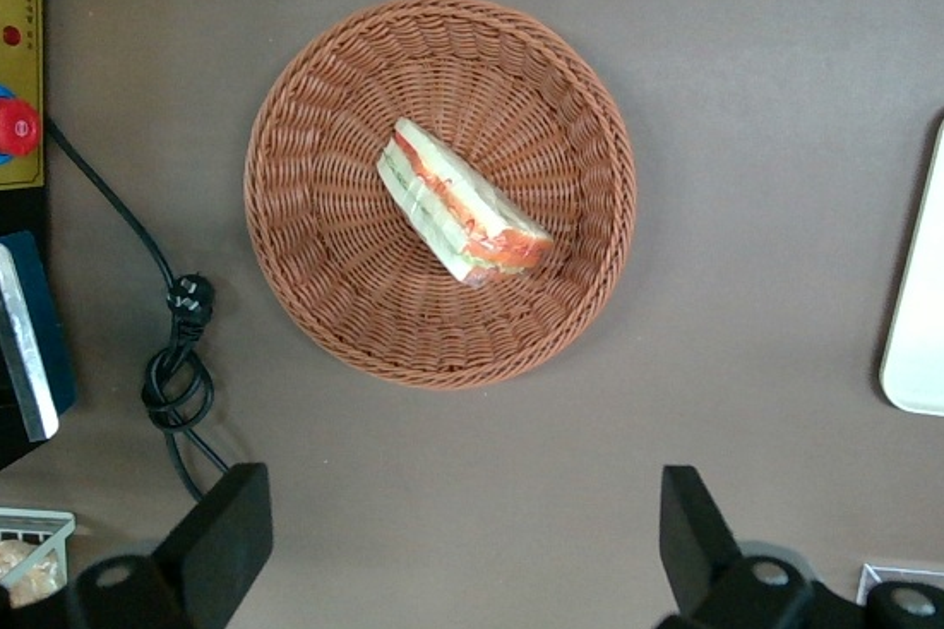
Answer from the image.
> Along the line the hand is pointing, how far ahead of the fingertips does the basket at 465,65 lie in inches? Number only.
15.1
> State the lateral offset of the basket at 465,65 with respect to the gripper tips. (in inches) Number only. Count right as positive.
-1.1
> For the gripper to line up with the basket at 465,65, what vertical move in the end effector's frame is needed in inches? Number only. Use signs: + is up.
+5.7
